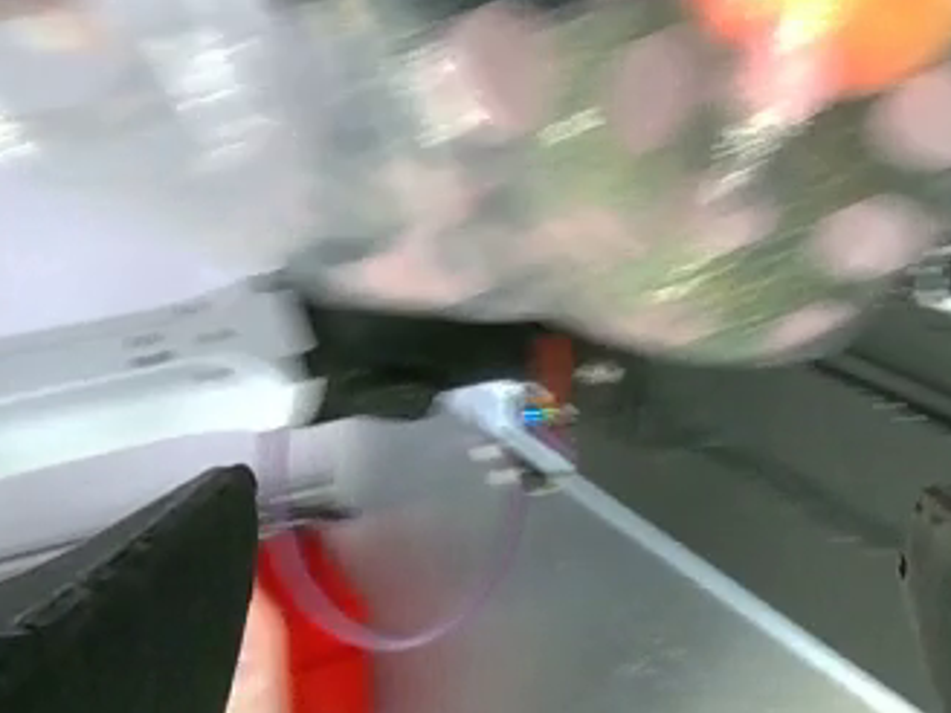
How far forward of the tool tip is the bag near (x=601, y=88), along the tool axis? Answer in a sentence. Only counting the approach direction, the bag near (x=601, y=88) is forward of the fingertip plane by 10.9 centimeters.
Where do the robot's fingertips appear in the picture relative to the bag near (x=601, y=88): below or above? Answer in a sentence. The robot's fingertips appear below the bag near (x=601, y=88) in the picture.
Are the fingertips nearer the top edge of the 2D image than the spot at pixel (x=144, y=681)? Yes.
